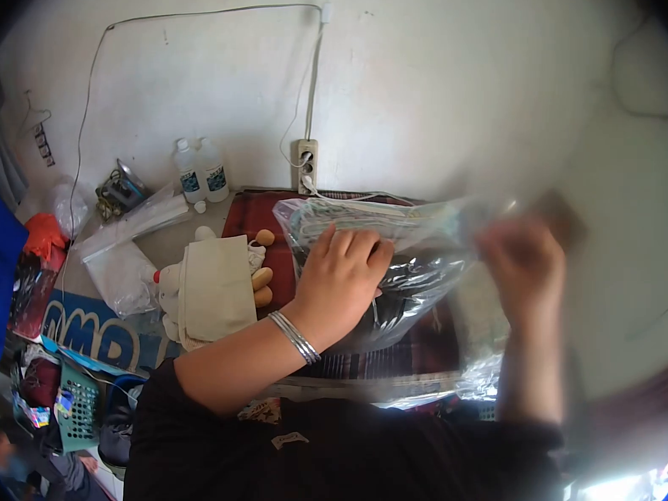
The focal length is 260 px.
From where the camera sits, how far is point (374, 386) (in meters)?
0.51

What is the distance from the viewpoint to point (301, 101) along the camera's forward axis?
0.64 metres

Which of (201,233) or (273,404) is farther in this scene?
(201,233)

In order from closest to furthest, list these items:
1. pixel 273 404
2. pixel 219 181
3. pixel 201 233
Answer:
pixel 273 404
pixel 201 233
pixel 219 181

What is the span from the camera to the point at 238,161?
2.638 ft

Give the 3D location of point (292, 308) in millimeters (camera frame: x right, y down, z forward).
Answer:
(-42, 59, 258)

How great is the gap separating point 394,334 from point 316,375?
21.4cm

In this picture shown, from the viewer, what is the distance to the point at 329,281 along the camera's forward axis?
0.851 ft

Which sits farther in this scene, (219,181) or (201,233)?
(219,181)

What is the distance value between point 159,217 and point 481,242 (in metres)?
0.87

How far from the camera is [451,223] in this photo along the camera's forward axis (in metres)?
0.35

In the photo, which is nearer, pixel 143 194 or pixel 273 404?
pixel 273 404

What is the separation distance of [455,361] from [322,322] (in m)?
0.48

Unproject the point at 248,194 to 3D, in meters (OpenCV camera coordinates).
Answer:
(-0.291, -0.191, 0.838)

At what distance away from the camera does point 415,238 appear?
0.32m

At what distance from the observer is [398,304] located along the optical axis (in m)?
0.35

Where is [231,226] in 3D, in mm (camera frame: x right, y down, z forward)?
(-305, -73, 734)

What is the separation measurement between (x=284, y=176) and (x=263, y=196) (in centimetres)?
10.4

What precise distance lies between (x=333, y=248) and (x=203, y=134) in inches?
27.23

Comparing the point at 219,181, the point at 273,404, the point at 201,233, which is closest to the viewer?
the point at 273,404

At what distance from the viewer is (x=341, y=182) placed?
2.929 ft

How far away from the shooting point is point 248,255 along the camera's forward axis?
24.46 inches

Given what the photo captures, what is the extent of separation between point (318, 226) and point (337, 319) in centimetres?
12.5
